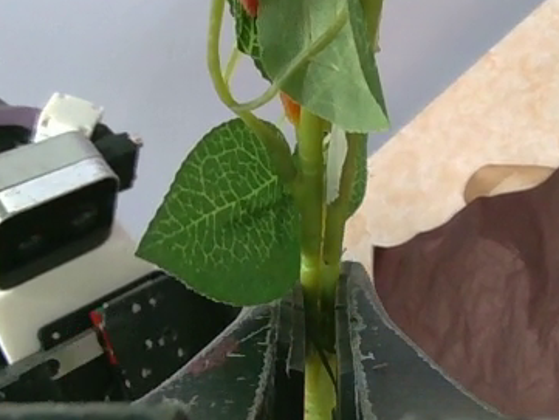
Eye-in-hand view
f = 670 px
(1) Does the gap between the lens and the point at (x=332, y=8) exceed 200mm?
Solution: nope
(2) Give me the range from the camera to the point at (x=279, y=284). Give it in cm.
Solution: 11.8cm
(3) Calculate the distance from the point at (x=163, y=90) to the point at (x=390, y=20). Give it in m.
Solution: 0.279m
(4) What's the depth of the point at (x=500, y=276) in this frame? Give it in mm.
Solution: 520mm
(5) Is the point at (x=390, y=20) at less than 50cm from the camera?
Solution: nope
